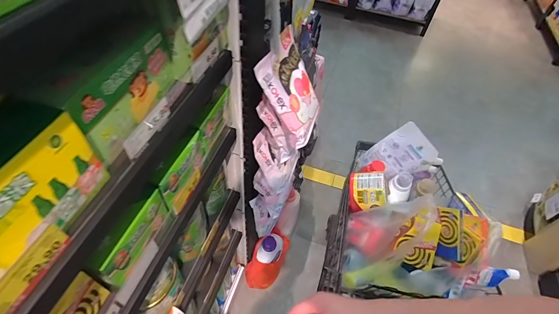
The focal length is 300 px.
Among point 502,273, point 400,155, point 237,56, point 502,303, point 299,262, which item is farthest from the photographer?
point 299,262

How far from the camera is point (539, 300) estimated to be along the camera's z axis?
39.8 centimetres

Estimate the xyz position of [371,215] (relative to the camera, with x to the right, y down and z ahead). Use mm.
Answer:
(280, 180, 929)

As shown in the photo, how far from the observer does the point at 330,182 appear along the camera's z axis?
1.941 metres

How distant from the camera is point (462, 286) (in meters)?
0.802

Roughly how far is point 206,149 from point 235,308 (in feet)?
3.397

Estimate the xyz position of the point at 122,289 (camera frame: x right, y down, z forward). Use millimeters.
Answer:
(-230, 194, 444)

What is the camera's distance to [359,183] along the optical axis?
969 mm

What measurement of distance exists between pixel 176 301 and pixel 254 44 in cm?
58.5

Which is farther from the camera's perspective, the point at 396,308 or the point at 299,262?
the point at 299,262

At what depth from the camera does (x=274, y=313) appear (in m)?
1.400

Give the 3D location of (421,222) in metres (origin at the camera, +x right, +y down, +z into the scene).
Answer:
(0.389, 0.180, 0.831)

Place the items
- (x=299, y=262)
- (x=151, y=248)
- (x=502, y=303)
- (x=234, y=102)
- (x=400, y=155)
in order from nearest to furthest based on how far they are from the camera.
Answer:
1. (x=502, y=303)
2. (x=151, y=248)
3. (x=234, y=102)
4. (x=400, y=155)
5. (x=299, y=262)

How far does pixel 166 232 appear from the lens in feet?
1.739

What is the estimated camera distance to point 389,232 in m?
0.754

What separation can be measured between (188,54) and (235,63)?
0.154 m

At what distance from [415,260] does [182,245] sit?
2.013 feet

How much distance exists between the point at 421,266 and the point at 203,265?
1.914 feet

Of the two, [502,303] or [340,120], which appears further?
[340,120]

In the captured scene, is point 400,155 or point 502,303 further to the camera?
point 400,155

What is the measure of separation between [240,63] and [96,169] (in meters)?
0.352

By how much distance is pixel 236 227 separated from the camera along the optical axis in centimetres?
117.4

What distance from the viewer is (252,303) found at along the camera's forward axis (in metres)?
1.401
